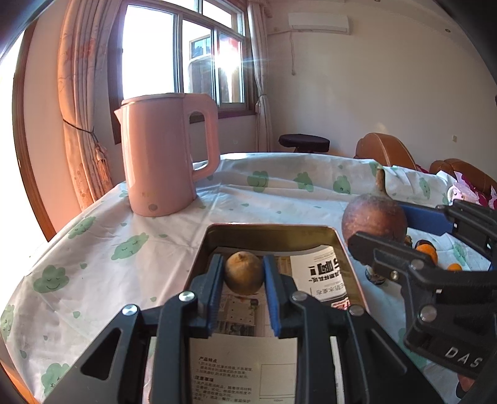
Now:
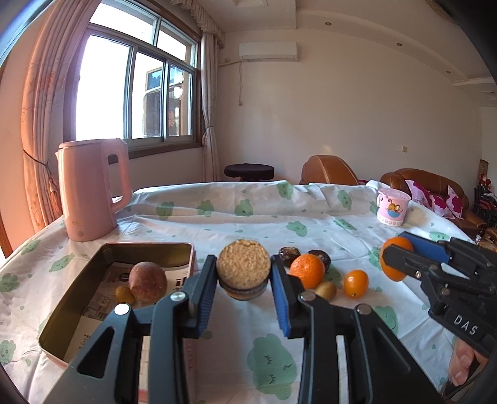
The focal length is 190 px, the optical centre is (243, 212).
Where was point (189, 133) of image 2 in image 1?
[241, 100]
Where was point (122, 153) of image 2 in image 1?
[210, 111]
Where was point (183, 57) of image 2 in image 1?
[230, 26]
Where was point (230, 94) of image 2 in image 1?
[282, 63]
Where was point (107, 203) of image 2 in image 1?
[188, 170]
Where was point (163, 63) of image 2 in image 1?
[211, 30]
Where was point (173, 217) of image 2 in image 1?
[269, 189]
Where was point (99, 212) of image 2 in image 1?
[179, 181]
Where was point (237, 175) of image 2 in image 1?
[292, 145]
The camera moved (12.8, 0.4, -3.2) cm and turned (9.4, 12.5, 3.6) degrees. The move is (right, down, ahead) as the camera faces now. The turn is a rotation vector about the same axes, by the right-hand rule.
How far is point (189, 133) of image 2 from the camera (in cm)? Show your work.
Same point in image 1: (241, 100)
Lens distortion: too large to triangulate
Estimated depth ≈ 213.0 cm
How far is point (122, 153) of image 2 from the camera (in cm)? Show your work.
Same point in image 1: (210, 111)
Lens distortion: too large to triangulate
Estimated depth ≈ 33.8 cm
